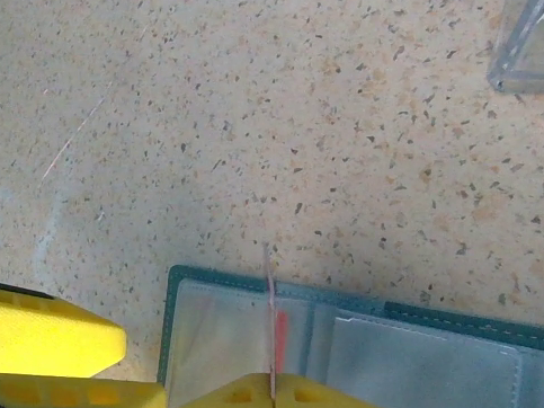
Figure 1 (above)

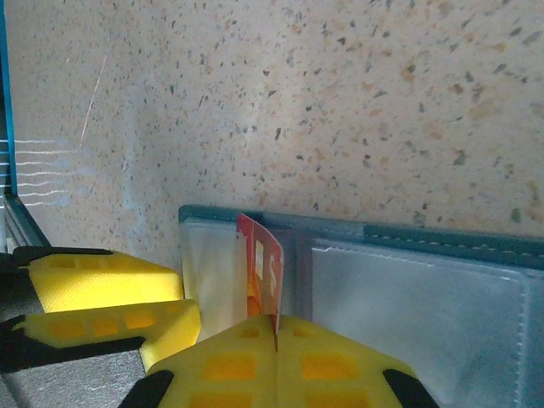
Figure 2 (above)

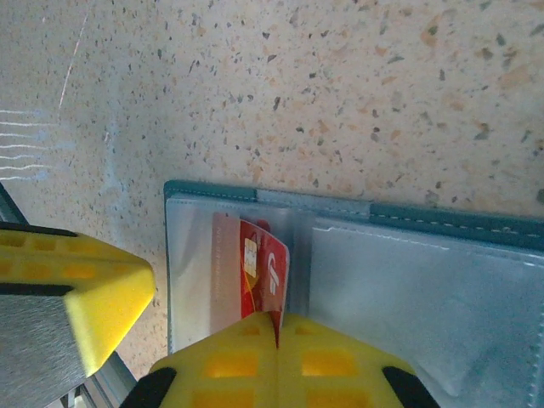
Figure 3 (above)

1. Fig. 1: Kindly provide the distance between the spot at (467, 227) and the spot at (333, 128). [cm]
5.8 cm
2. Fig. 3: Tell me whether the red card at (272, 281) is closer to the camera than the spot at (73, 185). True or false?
true
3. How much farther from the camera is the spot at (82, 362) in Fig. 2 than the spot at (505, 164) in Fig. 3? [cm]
2.9 cm
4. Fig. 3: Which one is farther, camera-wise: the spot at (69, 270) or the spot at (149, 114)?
the spot at (149, 114)
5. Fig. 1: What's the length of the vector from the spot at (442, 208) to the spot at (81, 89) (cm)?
23.1 cm
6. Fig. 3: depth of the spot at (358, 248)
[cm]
9.1 cm
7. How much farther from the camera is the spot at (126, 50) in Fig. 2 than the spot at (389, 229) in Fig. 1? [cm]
5.0 cm
